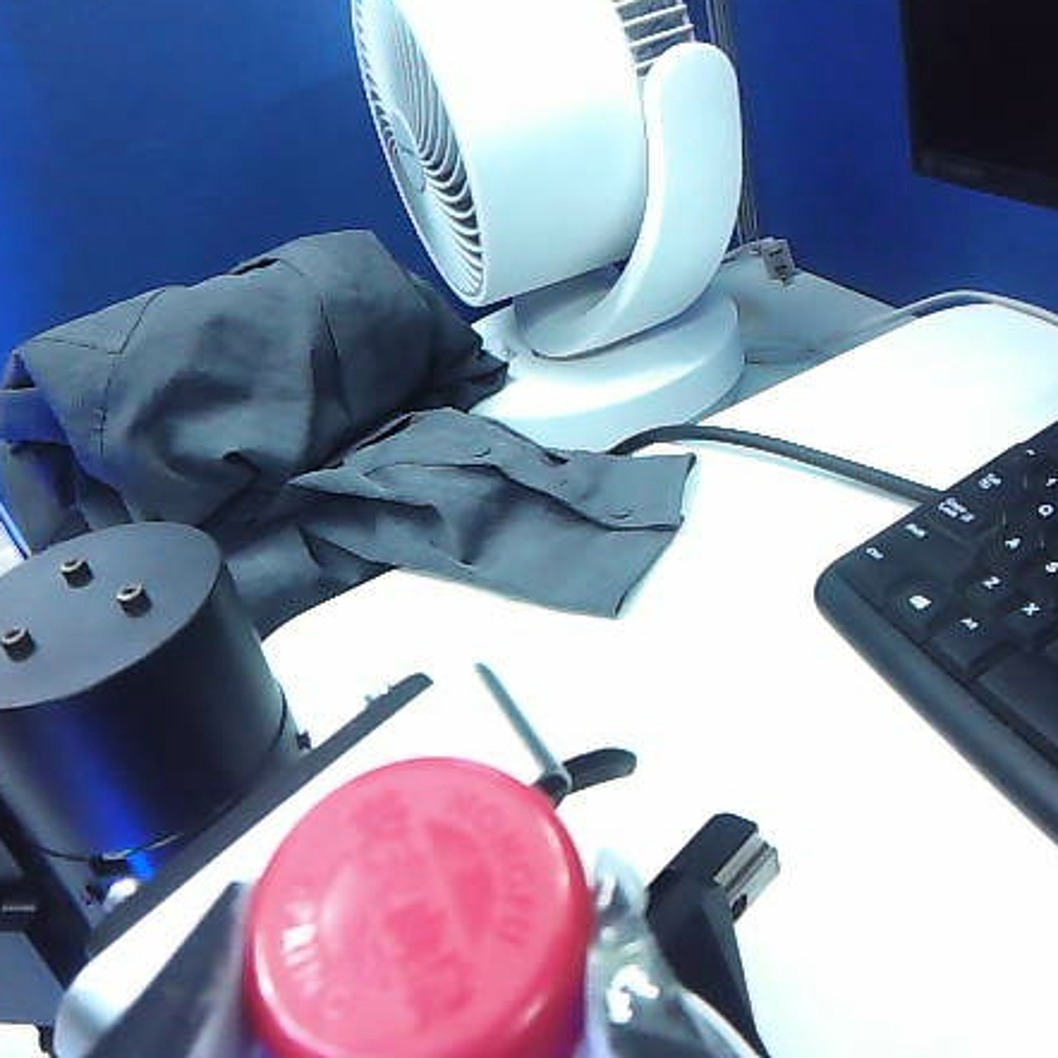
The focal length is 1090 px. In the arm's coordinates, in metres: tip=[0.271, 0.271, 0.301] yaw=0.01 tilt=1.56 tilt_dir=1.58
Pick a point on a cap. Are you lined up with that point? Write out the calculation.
Cap: pixel (420, 901)
Where the gripper would land, going straight down: (422, 903)
Error right in the picture ≈ 0.001 m
Error up in the picture ≈ -0.004 m
Picture right, in the arm's axes = (cos(yaw), sin(yaw)) = (cos(0.01), sin(0.01)) = (1.000, 0.010)
Picture up, in the arm's axes = (-sin(yaw), cos(yaw)) = (-0.010, 1.000)
Move = error right × picture right + error up × picture up = 0.001 × (1.000, 0.010) + (-0.004) × (-0.010, 1.000) = (0.001, -0.004) m
Goal = tip + move = (0.271, 0.271) + (0.001, -0.004) = (0.272, 0.267) m
Length of the move = √(0.001² + (-0.004)²) = 0.004 m
Lined up (within 0.02 m)? 0.004 < 0.02, so yes
